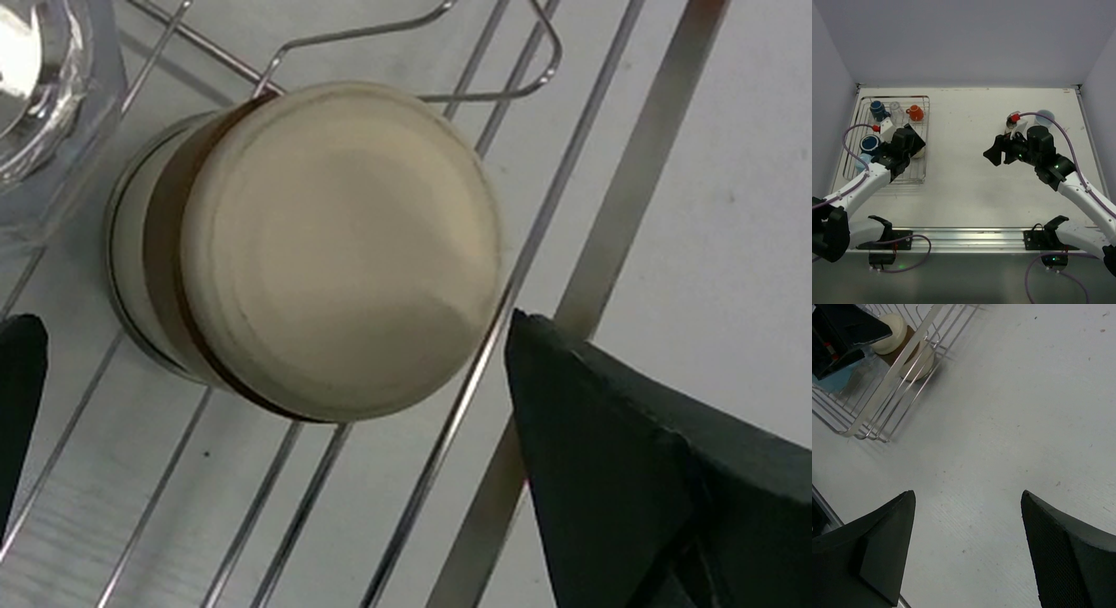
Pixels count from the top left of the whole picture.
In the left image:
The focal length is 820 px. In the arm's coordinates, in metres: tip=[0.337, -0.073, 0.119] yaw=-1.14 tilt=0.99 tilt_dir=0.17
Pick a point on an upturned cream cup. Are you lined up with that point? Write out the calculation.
Upturned cream cup: pixel (332, 251)
Spot straight below the gripper: (266, 380)
Gap right in the image ≈ 0.012 m
Gap up in the image ≈ 0.024 m
Image right, in the arm's axes = (cos(yaw), sin(yaw)) = (cos(-1.14), sin(-1.14)) = (0.418, -0.909)
Image up, in the arm's axes = (-sin(yaw), cos(yaw)) = (0.909, 0.418)
Move = gap right * image right + gap up * image up = 0.012 * (0.418, -0.909) + 0.024 * (0.909, 0.418) = (0.027, -0.001) m
New position = tip + move = (0.337, -0.073) + (0.027, -0.001) = (0.364, -0.074) m
Distance to move = sqrt(0.027^2 + (-0.001)^2) = 0.027 m
Lined up (within 0.02 m)? 0.027 >= 0.02, so no
